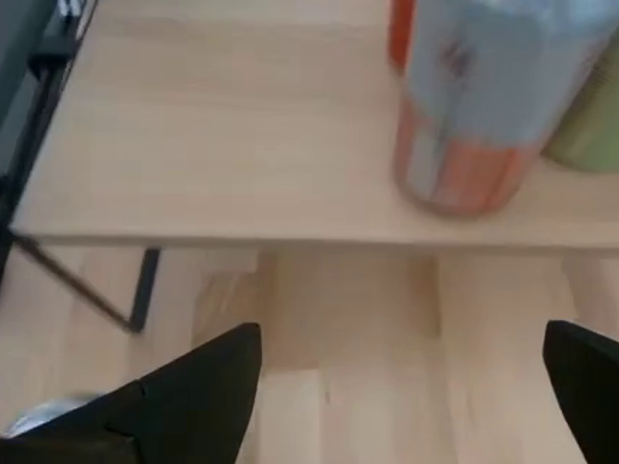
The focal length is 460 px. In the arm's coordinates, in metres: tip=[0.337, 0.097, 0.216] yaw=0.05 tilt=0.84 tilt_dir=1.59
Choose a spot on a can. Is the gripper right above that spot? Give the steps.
Can: at (503, 54)
Going straight down, the gripper lands at: (368, 441)
Offset right in the picture ~ 0.030 m
Offset up in the picture ~ 0.085 m
Picture right, in the arm's axes = (cos(yaw), sin(yaw)) = (cos(0.05), sin(0.05)) = (0.999, 0.050)
Picture up, in the arm's axes = (-sin(yaw), cos(yaw)) = (-0.050, 0.999)
Move = offset right * picture right + offset up * picture up = 0.030 * (0.999, 0.050) + 0.085 * (-0.050, 0.999) = (0.026, 0.086) m
Goal = tip + move = (0.337, 0.097) + (0.026, 0.086) = (0.363, 0.183) m
Distance to move = sqrt(0.026**2 + 0.086**2) = 0.090 m
Lined up (within 0.02 m)? 0.090 >= 0.02, so no
